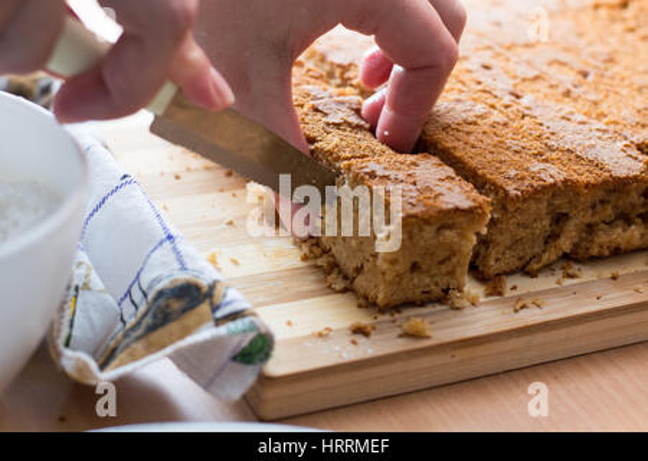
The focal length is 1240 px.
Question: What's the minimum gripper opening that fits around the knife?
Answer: Around 2.3 cm

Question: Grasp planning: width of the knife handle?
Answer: Around 2.3 cm

